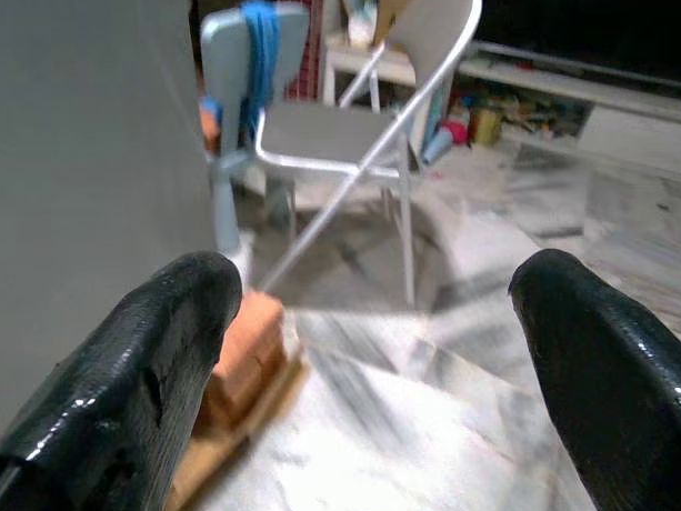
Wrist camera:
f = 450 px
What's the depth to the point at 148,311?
about 6.9 centimeters
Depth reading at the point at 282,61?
about 112.3 centimeters
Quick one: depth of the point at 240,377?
about 80.5 centimeters
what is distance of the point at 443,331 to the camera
about 112.7 centimeters
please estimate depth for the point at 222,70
about 97.4 centimeters
